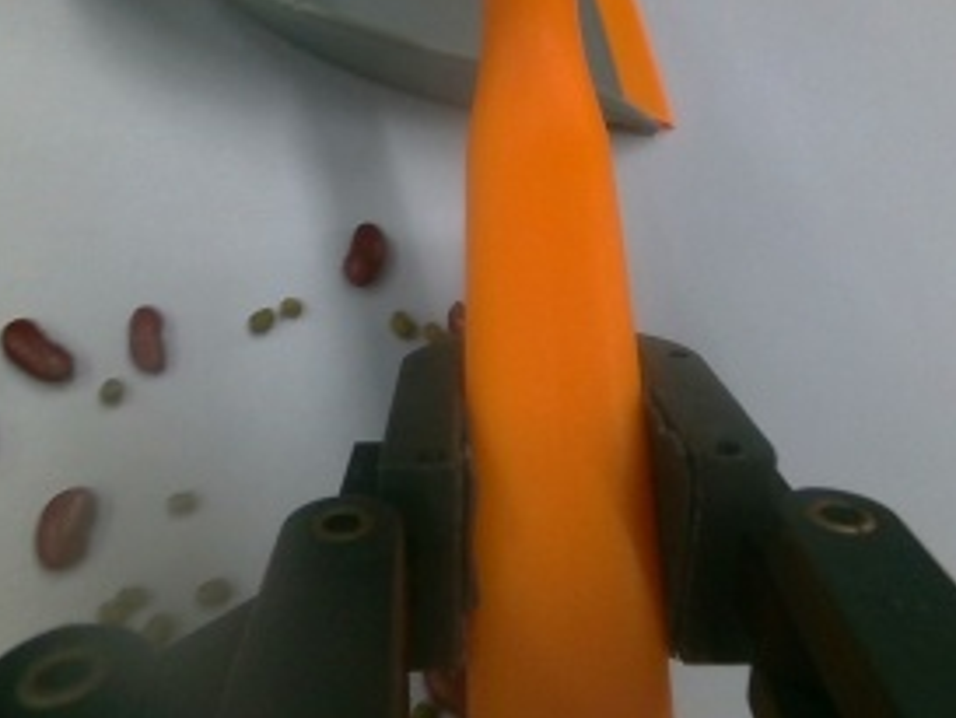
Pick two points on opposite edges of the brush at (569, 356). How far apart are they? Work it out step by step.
True size ≈ 2.1 cm
Edge pixels: (463, 358), (638, 356)
Size in the image = √((638 − 463)² + (358 − 356)²) = 175 px
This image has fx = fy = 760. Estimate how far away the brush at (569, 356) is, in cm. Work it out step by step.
Distance = focal length × true size / size in the image = 760 × 2.1 / 175 = 9.1 cm
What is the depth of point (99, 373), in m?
0.151
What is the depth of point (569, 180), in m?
0.091
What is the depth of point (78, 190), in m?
0.168
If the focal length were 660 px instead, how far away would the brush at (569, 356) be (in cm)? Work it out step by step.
Distance = focal length × true size / size in the image = 660 × 2.1 / 175 = 7.9 cm
